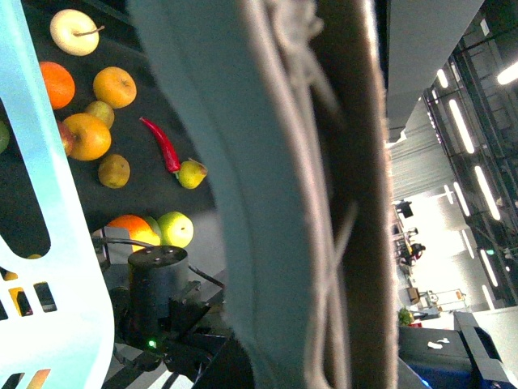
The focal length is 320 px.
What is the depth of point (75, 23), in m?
0.575
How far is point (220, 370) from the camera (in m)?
0.079
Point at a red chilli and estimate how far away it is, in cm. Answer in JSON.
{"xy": [171, 160], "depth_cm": 74.8}
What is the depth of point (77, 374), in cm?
19.9
